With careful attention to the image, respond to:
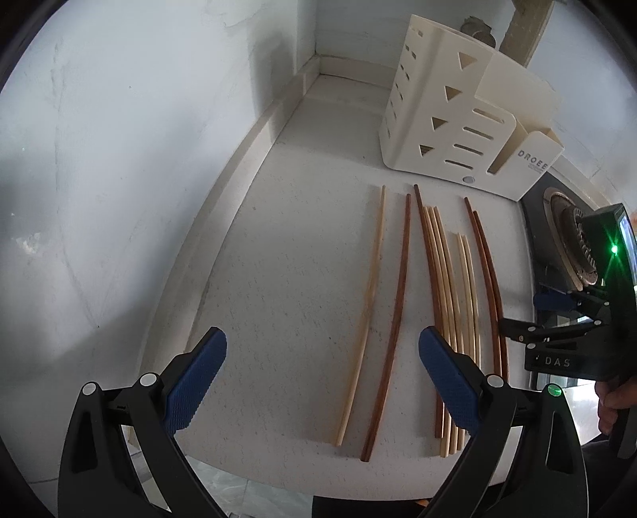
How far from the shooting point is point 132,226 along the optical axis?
10.8cm

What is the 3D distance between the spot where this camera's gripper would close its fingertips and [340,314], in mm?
62

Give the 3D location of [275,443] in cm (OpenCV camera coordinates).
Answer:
(-3.6, 13.6, 14.7)

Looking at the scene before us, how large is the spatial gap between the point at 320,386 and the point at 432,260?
0.145 meters

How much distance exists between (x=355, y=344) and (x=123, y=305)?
6.52 inches

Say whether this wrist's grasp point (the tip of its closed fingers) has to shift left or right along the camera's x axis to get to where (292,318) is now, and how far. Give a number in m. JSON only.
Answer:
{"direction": "left", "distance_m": 0.023}

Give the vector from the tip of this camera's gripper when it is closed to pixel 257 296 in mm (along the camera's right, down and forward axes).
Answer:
(-53, -9, 62)

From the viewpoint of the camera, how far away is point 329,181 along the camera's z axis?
0.242 m

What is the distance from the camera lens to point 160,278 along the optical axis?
144 mm

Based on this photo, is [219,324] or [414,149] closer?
[219,324]

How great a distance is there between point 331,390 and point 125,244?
0.558ft

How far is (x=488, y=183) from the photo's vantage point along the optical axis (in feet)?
0.791

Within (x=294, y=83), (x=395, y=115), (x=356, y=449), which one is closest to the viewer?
(x=356, y=449)

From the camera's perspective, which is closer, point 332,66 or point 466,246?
point 466,246

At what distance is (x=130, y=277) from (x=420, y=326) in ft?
0.707

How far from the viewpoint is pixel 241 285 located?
19.5 centimetres

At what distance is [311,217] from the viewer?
8.81 inches

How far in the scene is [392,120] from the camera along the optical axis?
217mm

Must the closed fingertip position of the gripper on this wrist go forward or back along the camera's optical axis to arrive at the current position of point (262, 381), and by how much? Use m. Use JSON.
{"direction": "forward", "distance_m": 0.036}

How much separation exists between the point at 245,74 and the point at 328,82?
0.765 feet

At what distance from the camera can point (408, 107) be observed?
0.177 m

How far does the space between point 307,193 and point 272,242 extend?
0.204ft

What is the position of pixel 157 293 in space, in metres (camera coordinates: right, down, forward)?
(-0.116, 0.020, 0.142)

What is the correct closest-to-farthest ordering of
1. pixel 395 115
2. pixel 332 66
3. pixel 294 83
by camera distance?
pixel 395 115, pixel 294 83, pixel 332 66

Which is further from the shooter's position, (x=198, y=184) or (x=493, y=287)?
(x=493, y=287)

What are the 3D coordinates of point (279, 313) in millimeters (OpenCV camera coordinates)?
(-34, 39, 188)

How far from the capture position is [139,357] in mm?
126
